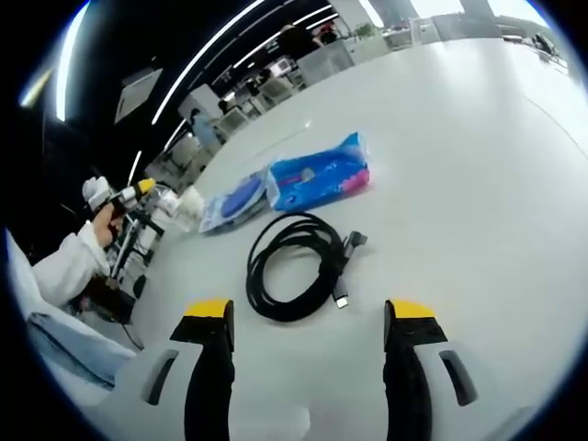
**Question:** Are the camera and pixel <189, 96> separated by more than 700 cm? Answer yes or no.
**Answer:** no

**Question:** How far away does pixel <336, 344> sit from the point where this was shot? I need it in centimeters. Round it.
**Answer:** Pixel <336, 344> sits 12 cm from the camera.

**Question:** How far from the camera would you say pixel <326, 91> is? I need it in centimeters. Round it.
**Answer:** The z-distance from the camera to pixel <326, 91> is 58 cm.

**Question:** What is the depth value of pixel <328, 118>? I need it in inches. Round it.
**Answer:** From the lens, pixel <328, 118> is about 15 in away.

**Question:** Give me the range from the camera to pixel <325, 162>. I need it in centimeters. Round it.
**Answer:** Pixel <325, 162> sits 24 cm from the camera.

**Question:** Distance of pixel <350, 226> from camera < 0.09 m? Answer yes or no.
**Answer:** no

